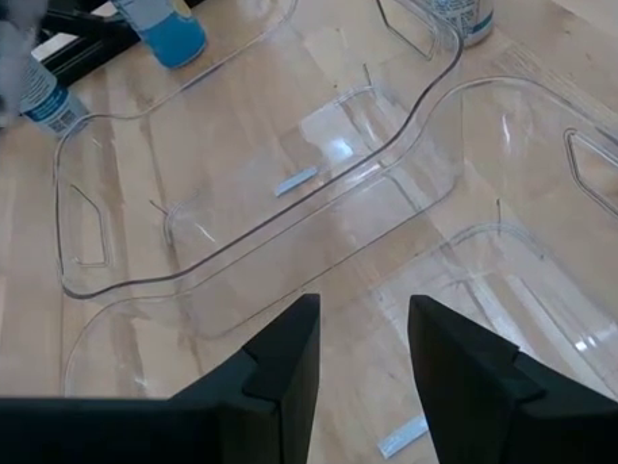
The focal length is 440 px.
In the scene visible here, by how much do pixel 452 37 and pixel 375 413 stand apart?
29.6 cm

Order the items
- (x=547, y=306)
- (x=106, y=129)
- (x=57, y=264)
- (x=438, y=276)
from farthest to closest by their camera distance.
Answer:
(x=106, y=129)
(x=57, y=264)
(x=438, y=276)
(x=547, y=306)

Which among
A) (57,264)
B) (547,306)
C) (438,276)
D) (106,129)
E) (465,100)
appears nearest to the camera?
(547,306)

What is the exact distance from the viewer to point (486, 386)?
0.209 feet

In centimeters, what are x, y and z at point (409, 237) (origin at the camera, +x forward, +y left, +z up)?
(29.5, -6.8, -0.4)

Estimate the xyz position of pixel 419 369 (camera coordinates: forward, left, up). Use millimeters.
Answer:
(94, -24, -30)

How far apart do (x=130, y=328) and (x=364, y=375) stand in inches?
7.67

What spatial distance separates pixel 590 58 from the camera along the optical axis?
1.017 feet

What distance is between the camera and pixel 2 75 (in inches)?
18.65

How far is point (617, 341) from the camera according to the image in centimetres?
21.8

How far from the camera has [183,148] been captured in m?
0.442

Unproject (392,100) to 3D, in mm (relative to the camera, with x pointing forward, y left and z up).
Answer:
(365, -71, 110)

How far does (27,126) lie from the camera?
60.2 cm

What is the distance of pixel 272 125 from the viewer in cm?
40.8

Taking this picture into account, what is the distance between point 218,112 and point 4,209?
28.2cm

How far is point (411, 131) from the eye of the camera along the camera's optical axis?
34.1 centimetres

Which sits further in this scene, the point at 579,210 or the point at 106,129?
the point at 106,129

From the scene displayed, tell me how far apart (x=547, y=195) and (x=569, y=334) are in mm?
91

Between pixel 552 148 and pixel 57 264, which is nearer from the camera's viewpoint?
pixel 552 148

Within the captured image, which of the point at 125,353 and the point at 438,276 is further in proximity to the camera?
the point at 125,353

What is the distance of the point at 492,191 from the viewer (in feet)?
0.944

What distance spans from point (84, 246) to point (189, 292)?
0.484 feet

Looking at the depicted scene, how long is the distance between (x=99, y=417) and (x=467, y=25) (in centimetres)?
38.4
